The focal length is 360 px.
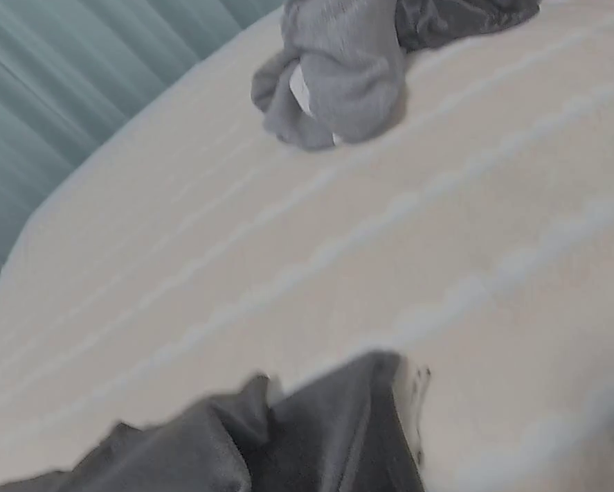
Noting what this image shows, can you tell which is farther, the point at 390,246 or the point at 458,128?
the point at 458,128

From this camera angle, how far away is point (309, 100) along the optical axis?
320mm

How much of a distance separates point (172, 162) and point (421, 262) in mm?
469

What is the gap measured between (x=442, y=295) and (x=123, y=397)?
0.236 metres

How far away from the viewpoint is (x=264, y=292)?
0.241m

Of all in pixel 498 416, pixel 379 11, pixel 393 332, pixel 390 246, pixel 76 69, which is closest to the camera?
pixel 498 416

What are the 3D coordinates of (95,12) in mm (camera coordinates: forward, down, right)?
(1132, -938, -738)

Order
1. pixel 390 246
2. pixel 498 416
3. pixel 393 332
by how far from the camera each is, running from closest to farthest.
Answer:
1. pixel 498 416
2. pixel 393 332
3. pixel 390 246

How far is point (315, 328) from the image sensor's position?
0.203 metres

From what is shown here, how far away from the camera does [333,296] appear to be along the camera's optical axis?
21.1 cm

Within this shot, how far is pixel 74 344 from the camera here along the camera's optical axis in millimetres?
341

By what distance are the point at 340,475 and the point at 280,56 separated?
0.412 m

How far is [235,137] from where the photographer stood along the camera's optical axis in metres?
0.464

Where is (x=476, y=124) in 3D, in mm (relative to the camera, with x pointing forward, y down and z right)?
(255, -89, 122)

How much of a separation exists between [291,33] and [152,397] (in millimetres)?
360

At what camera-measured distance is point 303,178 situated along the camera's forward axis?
311 millimetres

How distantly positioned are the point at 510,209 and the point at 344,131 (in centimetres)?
15.0

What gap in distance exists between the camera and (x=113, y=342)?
0.297m

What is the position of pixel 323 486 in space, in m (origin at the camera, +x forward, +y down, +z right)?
(0.120, 0.092, 0.010)

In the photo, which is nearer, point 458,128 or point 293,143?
point 458,128

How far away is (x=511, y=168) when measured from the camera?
0.213m

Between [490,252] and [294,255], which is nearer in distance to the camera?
[490,252]

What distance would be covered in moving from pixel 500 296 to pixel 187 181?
0.389 m
